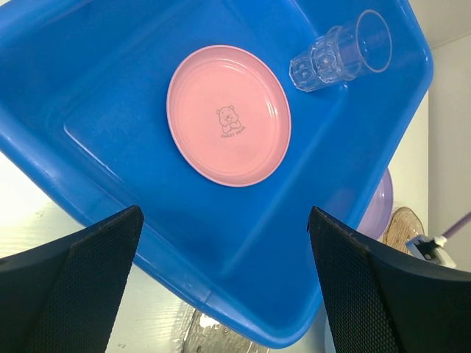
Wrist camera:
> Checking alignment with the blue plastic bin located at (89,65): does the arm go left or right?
left
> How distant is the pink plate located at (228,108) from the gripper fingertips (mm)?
approx. 296 millimetres
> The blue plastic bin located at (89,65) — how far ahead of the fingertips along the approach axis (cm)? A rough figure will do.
approx. 23 centimetres
